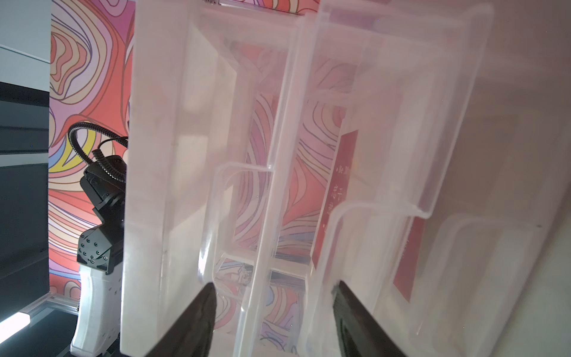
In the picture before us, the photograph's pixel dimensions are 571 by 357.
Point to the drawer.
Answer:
(387, 92)

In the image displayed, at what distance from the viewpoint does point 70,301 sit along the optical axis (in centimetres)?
74.8

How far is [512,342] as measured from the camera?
0.11 m

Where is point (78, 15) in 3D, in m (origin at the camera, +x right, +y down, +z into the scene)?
(-0.595, -0.457, 0.602)

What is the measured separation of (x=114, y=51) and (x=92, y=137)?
0.862 ft

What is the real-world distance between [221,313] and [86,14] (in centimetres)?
91.1

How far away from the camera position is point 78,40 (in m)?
0.61

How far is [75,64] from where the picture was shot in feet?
2.04

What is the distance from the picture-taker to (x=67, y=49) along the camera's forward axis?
0.61 metres

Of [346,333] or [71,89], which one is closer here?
[346,333]

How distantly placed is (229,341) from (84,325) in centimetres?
40.9

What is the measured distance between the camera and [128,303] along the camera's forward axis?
0.14m

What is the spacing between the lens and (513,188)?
0.395 ft

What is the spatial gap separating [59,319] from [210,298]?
3.582ft

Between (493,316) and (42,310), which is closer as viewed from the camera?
(493,316)

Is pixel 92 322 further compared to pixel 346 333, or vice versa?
pixel 92 322

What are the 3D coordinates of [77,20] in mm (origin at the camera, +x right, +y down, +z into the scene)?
(-600, -444, 603)

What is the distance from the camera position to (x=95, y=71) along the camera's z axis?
0.62 metres
